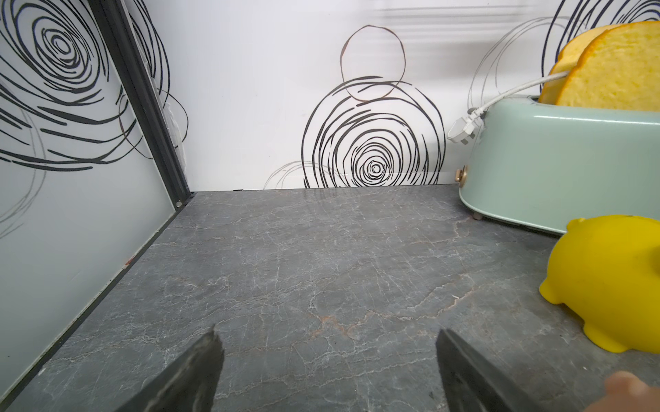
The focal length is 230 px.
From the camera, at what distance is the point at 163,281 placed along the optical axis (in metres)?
0.292

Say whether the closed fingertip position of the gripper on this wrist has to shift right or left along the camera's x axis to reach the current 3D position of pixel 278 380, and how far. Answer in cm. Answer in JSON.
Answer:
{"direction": "left", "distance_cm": 4.3}

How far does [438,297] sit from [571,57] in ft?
1.116

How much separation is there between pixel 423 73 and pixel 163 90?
0.501 meters

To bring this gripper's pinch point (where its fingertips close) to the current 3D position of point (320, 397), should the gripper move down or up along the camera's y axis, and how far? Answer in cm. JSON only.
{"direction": "down", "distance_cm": 9.6}

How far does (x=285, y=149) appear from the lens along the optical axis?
50.3cm

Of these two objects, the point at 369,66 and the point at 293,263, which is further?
the point at 369,66

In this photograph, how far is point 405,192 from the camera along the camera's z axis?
463mm

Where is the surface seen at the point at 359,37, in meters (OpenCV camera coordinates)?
(0.056, -0.285, 0.412)

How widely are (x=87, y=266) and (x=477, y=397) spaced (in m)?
0.455

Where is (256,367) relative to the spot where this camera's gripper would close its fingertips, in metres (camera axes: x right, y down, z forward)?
(-0.064, 0.085, 0.113)

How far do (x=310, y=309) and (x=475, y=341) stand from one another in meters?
0.166

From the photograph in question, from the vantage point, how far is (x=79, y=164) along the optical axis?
32.0 cm

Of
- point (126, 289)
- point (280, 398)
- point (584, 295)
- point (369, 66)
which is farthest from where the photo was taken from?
point (369, 66)

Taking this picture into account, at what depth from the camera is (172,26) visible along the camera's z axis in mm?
398

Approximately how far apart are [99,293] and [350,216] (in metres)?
0.389

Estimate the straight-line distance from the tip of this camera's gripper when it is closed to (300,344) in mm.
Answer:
152

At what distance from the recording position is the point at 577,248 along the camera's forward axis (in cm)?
22.3

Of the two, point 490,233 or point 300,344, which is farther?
point 490,233

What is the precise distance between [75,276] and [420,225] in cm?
49.3

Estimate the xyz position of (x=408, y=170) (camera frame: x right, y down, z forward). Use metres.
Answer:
(0.184, -0.081, 0.525)

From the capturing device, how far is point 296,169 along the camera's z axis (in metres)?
0.522

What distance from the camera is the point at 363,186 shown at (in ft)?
1.602

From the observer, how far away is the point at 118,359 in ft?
0.711

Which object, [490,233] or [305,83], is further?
[305,83]

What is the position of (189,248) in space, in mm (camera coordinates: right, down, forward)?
(-204, 56, 341)

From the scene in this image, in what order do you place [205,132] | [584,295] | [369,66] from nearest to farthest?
1. [584,295]
2. [369,66]
3. [205,132]
